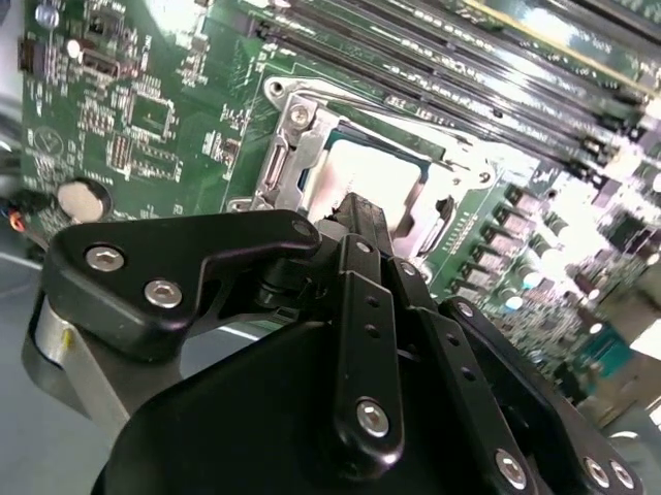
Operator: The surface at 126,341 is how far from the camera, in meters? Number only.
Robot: 0.070
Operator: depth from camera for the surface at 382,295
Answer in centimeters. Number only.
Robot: 10.1
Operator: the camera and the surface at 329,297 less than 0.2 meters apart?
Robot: Yep.
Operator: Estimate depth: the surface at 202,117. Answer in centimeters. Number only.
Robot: 16.9
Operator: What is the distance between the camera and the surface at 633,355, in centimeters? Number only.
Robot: 20.6
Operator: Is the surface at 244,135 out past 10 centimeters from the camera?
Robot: Yep.
